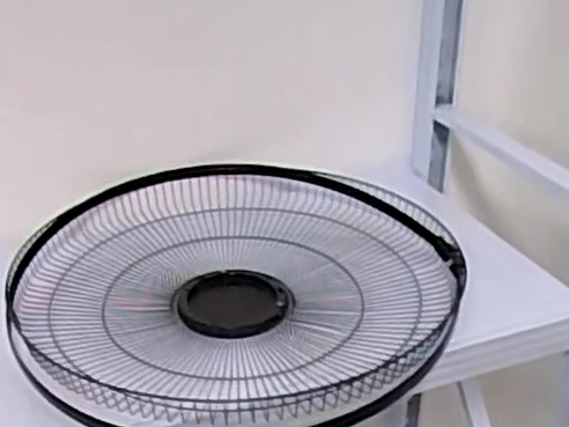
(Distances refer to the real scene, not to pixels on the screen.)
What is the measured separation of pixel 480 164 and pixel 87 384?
2.564 ft

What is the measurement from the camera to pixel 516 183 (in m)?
1.284

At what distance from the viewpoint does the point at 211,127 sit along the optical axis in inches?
56.99

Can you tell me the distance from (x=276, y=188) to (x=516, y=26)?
0.429m

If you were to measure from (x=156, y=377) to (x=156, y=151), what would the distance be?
639mm

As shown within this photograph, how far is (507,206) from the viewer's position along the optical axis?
1356 mm

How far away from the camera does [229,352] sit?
0.854m

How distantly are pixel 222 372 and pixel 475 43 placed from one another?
67.7 centimetres

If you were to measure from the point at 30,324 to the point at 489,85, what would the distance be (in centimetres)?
78.5

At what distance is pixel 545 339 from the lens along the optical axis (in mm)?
916

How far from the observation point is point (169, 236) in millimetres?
1077

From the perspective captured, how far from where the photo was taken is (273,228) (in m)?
1.122

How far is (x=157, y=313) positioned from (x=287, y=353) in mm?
169

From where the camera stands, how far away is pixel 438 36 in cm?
127.5

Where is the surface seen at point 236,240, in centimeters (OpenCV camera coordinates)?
(-6.8, 3.7, 106.6)

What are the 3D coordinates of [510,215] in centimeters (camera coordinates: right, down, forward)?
(36.5, 0.7, 137.3)

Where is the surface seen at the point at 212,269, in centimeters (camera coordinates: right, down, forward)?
(-9.4, 7.1, 99.7)

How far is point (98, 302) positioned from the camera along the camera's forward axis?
3.022 ft
